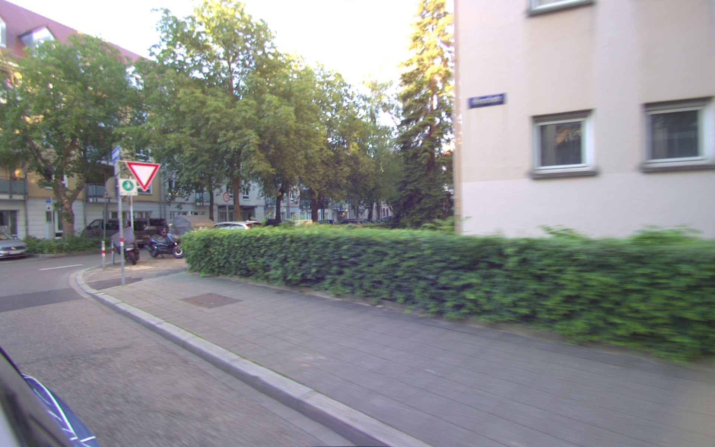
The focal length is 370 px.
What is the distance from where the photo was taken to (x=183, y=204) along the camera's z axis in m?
36.5

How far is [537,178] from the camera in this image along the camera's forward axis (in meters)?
6.46

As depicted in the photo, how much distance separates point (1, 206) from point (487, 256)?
2998 cm

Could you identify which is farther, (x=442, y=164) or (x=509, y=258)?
(x=442, y=164)

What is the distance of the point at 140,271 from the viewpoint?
11.7 metres

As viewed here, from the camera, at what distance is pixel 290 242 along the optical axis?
7283 millimetres

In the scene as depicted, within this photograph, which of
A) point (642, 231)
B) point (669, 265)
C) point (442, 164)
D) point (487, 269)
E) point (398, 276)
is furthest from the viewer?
point (442, 164)

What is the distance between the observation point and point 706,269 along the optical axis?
323 cm

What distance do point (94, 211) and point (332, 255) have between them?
29372 millimetres

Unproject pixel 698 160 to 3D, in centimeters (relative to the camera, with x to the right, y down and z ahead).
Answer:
(639, -110, 685)

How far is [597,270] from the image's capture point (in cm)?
384

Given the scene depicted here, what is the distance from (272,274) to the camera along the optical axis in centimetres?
800

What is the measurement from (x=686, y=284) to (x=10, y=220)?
110 feet

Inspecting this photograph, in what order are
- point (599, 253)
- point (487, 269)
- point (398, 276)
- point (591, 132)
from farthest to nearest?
point (591, 132) → point (398, 276) → point (487, 269) → point (599, 253)

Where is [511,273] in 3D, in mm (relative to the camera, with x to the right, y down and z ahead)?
(1950, 609, 4539)

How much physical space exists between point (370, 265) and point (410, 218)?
1958 centimetres

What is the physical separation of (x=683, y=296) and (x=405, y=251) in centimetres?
303

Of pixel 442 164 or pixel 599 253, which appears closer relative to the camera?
pixel 599 253

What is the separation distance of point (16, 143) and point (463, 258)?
25837 millimetres

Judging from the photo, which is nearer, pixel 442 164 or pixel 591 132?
pixel 591 132

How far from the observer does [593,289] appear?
12.5ft

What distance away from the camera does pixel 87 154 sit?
2400 centimetres

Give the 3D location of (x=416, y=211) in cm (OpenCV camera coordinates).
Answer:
(438, -74, 2505)
